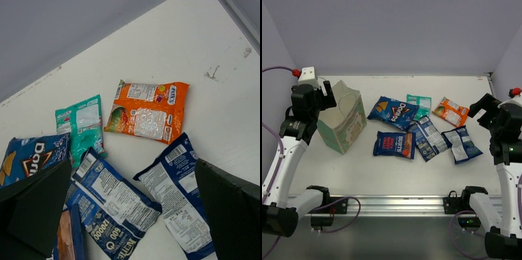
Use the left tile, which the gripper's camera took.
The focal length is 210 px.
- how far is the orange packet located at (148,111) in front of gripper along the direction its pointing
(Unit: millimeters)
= 236
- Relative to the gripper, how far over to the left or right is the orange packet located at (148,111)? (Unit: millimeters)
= right: 32
